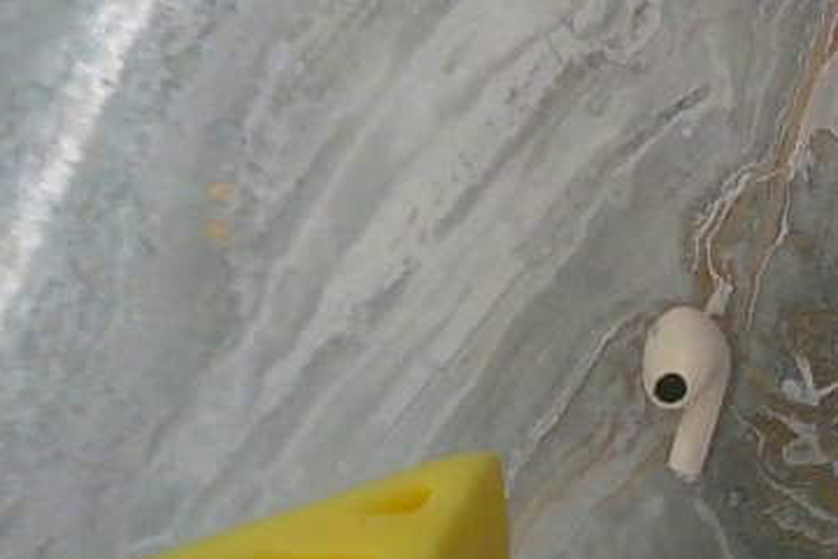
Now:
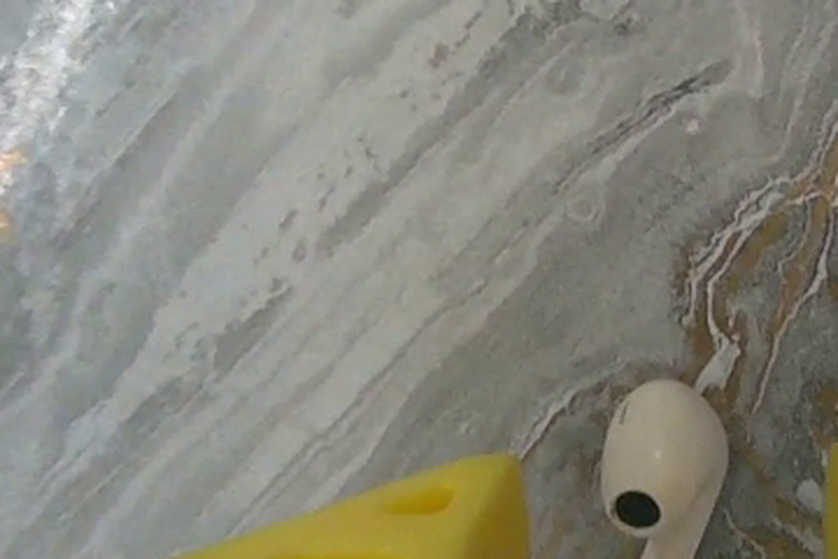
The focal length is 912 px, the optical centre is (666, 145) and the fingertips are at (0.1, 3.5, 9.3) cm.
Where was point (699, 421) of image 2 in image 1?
[708, 332]
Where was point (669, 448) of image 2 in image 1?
[689, 349]
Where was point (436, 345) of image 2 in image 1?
[520, 297]
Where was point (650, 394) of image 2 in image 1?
[673, 316]
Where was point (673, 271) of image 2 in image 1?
[682, 233]
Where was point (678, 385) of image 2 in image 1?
[692, 309]
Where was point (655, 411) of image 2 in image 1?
[677, 326]
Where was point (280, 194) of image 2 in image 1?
[407, 197]
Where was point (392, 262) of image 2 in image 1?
[486, 239]
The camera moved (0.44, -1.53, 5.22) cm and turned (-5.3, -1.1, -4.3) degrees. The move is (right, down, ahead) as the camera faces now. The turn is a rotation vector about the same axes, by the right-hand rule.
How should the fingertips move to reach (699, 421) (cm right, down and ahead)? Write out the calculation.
Match in image 1: (708, 332)
Lens distortion: small
With the camera's turn undone = (708, 332) rotated by (5.3, 1.1, 4.3) degrees = (714, 249)
Parallax in y = 249 - 421 = -172 px
Pixels from centre = 249 - 145 = 104 px
Depth = (focal length * move down - pixels from centre * move ahead) / parallax = (912 * (-1.53) - 104 * 5.22) / (-172) = (-1395.36 - 542.88) / (-172) = -1938.24 / (-172) = 11.3 cm
Right of the camera = (x - centre x) * depth / focal length = (699 - 666) * 11.3 / 912 = 0.4 cm
Down from the camera = (y - centre y) * depth / focal length = (421 - 145) * 11.3 / 912 = 3.4 cm
Offset = (right, down, depth) - fingertips = (0.4, 3.4, 11.3) - (0.1, 3.5, 9.3) = (0.3, -0.1, 2.0) cm
Would the fingertips close on that exact spot? no
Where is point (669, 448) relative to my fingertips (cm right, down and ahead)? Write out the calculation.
Match in image 1: (689, 349)
Lens distortion: small
With the camera's turn undone = (689, 349) rotated by (5.3, 1.1, 4.3) degrees = (694, 264)
Parallax in y = 264 - 448 = -184 px
Pixels from centre = 264 - 145 = 119 px
Depth = (focal length * move down - pixels from centre * move ahead) / parallax = (912 * (-1.53) - 119 * 5.22) / (-184) = (-1395.36 - 621.18) / (-184) = -2016.54 / (-184) = 11.0 cm
Right of the camera = (x - centre x) * depth / focal length = (669 - 666) * 11.0 / 912 = 0.0 cm
Down from the camera = (y - centre y) * depth / focal length = (448 - 145) * 11.0 / 912 = 3.7 cm
Offset = (right, down, depth) - fingertips = (0.0, 3.7, 11.0) - (0.1, 3.5, 9.3) = (-0.1, 0.2, 1.7) cm
Would the fingertips close on that exact spot? maybe
